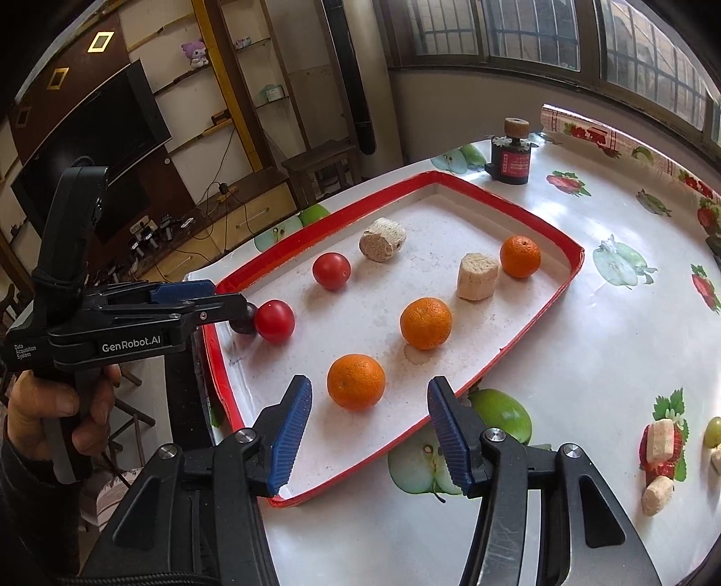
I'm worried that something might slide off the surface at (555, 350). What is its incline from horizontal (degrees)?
0°.
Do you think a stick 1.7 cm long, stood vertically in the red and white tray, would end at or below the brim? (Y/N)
Y.
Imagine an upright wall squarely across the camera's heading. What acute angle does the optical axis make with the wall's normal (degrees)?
47°.
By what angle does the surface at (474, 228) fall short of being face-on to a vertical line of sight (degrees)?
0°.
